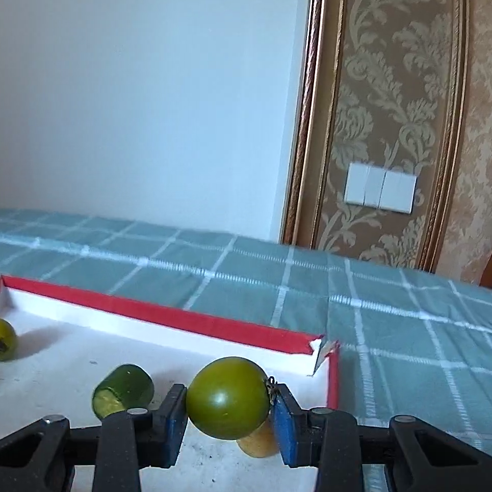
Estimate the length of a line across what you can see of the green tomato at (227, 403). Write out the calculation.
Actual span ~ 2.9 cm
Edge pixels: (227, 357), (227, 439)
Span in pixels = 439 - 357 = 82 px
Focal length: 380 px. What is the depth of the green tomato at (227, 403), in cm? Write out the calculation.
Distance from the camera = focal length * actual span / span in pixels = 380 * 2.9 / 82 = 13.4 cm
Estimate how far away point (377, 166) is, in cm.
74.5
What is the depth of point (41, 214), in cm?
64.2
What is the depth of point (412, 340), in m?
0.363
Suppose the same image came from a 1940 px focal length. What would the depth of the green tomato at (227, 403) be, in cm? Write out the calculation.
Distance from the camera = focal length * actual span / span in pixels = 1940 * 2.9 / 82 = 68.6 cm
